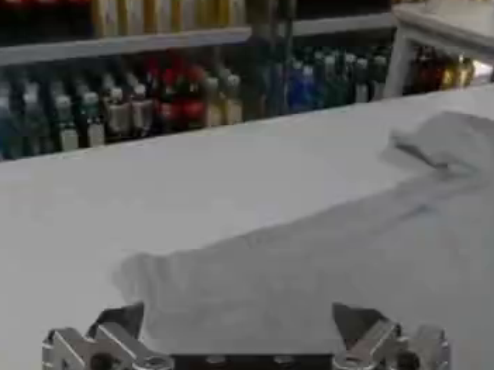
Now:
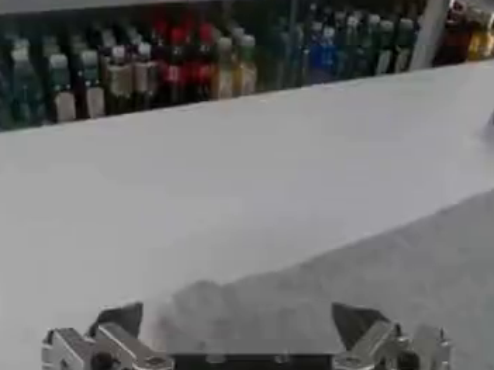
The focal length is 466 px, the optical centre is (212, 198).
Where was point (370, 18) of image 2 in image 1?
[346, 57]
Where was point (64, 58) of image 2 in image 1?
[68, 99]
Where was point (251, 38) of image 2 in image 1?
[235, 77]
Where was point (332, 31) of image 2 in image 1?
[311, 69]
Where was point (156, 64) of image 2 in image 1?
[151, 102]
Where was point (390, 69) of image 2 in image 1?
[367, 100]
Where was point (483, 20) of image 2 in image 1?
[454, 56]
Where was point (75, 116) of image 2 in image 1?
[78, 148]
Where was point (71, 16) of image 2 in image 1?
[75, 63]
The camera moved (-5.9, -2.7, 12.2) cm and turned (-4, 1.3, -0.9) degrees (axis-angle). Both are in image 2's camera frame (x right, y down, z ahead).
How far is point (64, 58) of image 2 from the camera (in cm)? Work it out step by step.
Match in image 1: (68, 99)
Lens distortion: small
Corrected for the turn = (68, 99) rotated by (4, -1.3, 0.9) degrees = (56, 61)
Parallax in x = 56 - 64 = -8 px, too small to triangulate
Depth ≈ 109.1 cm
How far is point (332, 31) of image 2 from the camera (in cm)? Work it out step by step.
Match in image 1: (311, 69)
Lens distortion: small
Corrected for the turn = (311, 69) rotated by (4, -1.3, 0.9) degrees = (304, 35)
Parallax in x = 304 - 332 = -28 px
Pixels from centre = 304 - 212 = 92 px
Depth = (focal length × move right - pixels from centre × move ahead) / parallax = (466 × (-5.9) - 92 × 12.2) / (-28) = (-2749.4 - 1122.4) / (-28) = -3871.8 / (-28) = 138.3 cm
